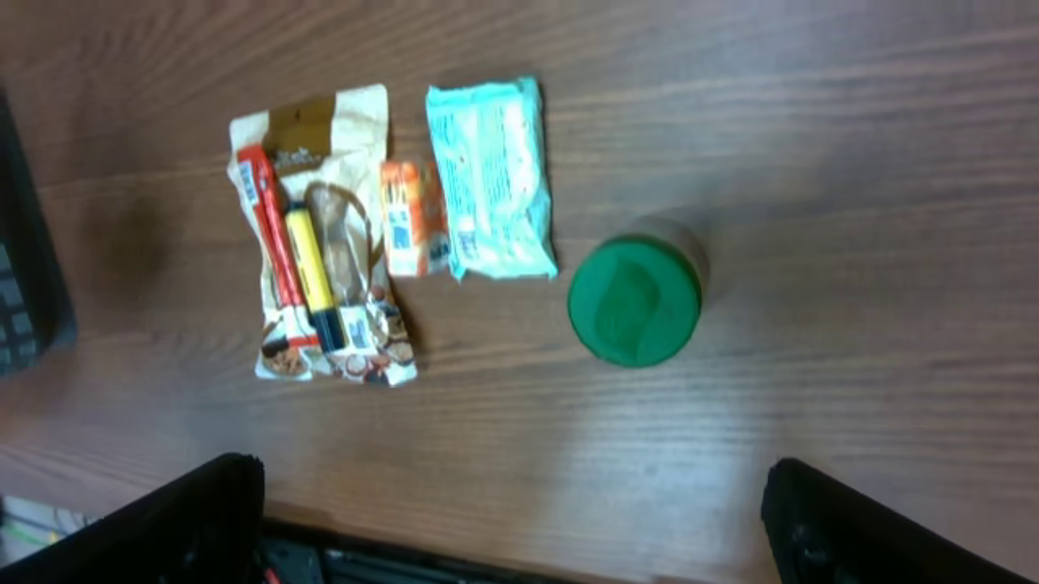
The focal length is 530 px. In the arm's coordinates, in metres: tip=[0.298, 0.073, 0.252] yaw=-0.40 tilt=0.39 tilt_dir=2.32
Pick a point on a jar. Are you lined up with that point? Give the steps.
Jar: pixel (635, 300)
Where the gripper would land: (646, 270)
Offset right in the picture ≈ -0.003 m
Offset up in the picture ≈ -0.015 m
Picture right, in the arm's axes = (cos(yaw), sin(yaw)) = (cos(-0.40), sin(-0.40)) = (0.921, -0.389)
Picture up, in the arm's axes = (-sin(yaw), cos(yaw)) = (0.389, 0.921)
Move = offset right × picture right + offset up × picture up = -0.003 × (0.921, -0.389) + (-0.015) × (0.389, 0.921) = (-0.009, -0.013) m
Target = tip + move = (0.298, 0.073) + (-0.009, -0.013) = (0.289, 0.060) m
Length of the move = √((-0.009)² + (-0.013)²) = 0.016 m
Lined up (within 0.02 m)? 0.016 < 0.02, so yes
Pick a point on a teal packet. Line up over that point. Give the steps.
Teal packet: pixel (491, 179)
Where the gripper would land: (646, 270)
Offset right in the picture ≈ -0.107 m
Offset up in the picture ≈ 0.037 m
Picture right, in the arm's axes = (cos(yaw), sin(yaw)) = (cos(-0.40), sin(-0.40)) = (0.921, -0.389)
Picture up, in the arm's axes = (-sin(yaw), cos(yaw)) = (0.389, 0.921)
Move = offset right × picture right + offset up × picture up = -0.107 × (0.921, -0.389) + 0.037 × (0.389, 0.921) = (-0.084, 0.076) m
Target = tip + move = (0.298, 0.073) + (-0.084, 0.076) = (0.214, 0.149) m
Length of the move = √((-0.084)² + 0.076²) = 0.113 m
Already lined up (within 0.02 m)? 0.113 ≥ 0.02, so no
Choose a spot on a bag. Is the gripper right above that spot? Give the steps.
Bag: pixel (317, 244)
Where the gripper would land: (646, 270)
Offset right in the picture ≈ -0.247 m
Offset up in the picture ≈ -0.013 m (measured parallel to the ground, though from here the point appears above the landing spot)
Picture right, in the arm's axes = (cos(yaw), sin(yaw)) = (cos(-0.40), sin(-0.40)) = (0.921, -0.389)
Picture up, in the arm's axes = (-sin(yaw), cos(yaw)) = (0.389, 0.921)
Move = offset right × picture right + offset up × picture up = -0.247 × (0.921, -0.389) + (-0.013) × (0.389, 0.921) = (-0.233, 0.084) m
Target = tip + move = (0.298, 0.073) + (-0.233, 0.084) = (0.065, 0.157) m
Length of the move = √((-0.233)² + 0.084²) = 0.248 m
Lined up (within 0.02 m)? 0.248 ≥ 0.02, so no
